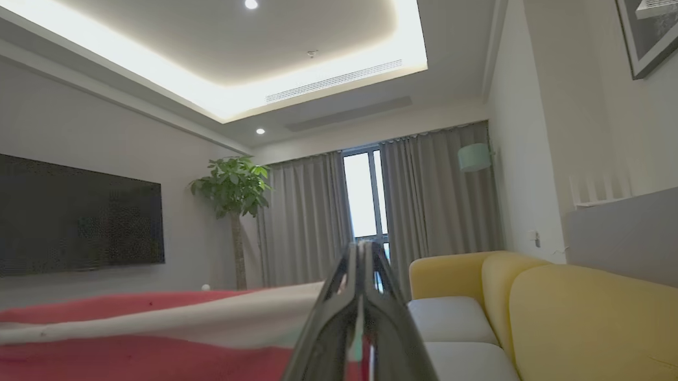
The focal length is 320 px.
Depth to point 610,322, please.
48.2 cm

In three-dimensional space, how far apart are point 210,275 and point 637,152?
351.7 cm

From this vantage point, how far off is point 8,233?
185.2 cm

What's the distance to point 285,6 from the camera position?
238.5 cm

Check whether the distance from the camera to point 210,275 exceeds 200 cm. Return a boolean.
true

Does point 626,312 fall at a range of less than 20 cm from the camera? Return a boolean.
false

